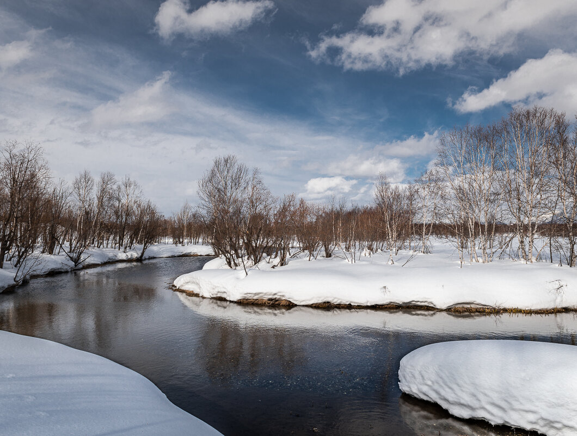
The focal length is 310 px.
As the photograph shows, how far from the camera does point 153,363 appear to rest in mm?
9281

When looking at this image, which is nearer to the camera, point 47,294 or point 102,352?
point 102,352

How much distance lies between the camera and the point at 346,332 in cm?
1230

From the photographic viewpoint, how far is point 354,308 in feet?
52.9

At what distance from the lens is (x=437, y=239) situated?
60125 millimetres

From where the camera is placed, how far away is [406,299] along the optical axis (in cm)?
1600

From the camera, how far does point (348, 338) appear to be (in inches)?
453

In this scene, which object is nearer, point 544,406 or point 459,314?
point 544,406

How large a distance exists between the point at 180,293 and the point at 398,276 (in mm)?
13426

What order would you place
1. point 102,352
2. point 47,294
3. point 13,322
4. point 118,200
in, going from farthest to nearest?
1. point 118,200
2. point 47,294
3. point 13,322
4. point 102,352

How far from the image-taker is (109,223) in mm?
48938

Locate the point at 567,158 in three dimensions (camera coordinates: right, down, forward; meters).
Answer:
(17.12, -3.67, 19.28)

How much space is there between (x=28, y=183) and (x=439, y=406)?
2895 centimetres

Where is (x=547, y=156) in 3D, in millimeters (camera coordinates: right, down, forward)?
(16936, -4025, 20562)

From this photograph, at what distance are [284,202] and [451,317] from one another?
15951 mm

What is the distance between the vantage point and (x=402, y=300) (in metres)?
16.0

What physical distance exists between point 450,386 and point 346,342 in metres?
4.90

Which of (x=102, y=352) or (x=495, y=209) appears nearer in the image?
(x=102, y=352)

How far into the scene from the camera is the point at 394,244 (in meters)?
31.6

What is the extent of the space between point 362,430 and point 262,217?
20020mm

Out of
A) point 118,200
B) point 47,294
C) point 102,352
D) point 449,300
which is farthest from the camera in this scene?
point 118,200

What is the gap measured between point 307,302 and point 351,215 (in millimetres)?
23941

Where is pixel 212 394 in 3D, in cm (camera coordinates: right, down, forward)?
(-183, 423, 752)
